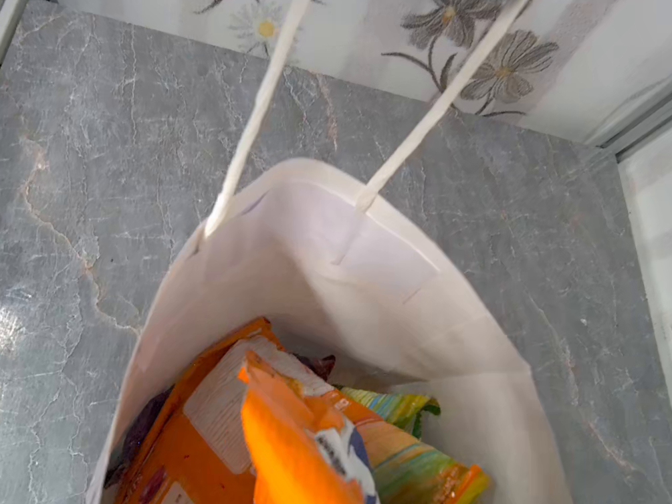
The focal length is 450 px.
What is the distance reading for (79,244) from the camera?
366 millimetres

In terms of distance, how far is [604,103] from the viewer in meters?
0.60

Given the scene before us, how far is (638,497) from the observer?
44.2 centimetres

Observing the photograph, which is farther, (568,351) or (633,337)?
(633,337)

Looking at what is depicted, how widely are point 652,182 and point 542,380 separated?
1.034 ft

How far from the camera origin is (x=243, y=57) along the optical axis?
0.49m

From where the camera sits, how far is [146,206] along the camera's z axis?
15.58 inches

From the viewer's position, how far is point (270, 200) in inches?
6.03

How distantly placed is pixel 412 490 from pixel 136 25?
0.53m

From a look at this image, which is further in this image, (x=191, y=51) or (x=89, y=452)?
(x=191, y=51)

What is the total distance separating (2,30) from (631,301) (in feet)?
2.29

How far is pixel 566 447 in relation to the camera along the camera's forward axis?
1.437 ft

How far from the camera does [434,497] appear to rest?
0.561 feet

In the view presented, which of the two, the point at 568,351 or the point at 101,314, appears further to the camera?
the point at 568,351

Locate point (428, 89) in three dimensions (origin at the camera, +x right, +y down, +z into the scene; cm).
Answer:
(11.5, -19.2, 58.6)

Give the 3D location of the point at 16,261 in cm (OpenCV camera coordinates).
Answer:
(-25.6, 0.7, 34.7)

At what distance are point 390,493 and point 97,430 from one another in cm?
25.0
